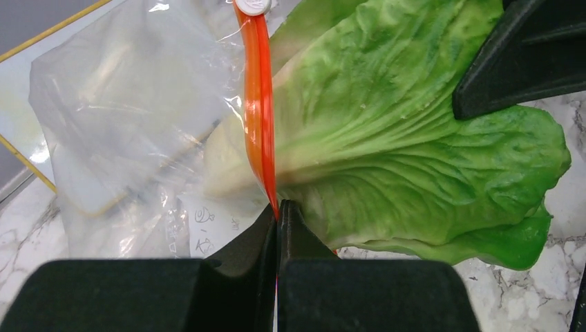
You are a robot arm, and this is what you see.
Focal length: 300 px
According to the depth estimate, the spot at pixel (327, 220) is 13.9 cm from the camera.
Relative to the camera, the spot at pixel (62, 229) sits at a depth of 42.5 cm.
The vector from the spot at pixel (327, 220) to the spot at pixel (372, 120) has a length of 5.0 cm.
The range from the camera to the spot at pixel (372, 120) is 12.2 cm.
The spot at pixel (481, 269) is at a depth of 33.3 cm.
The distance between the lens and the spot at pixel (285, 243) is 9.0 cm.
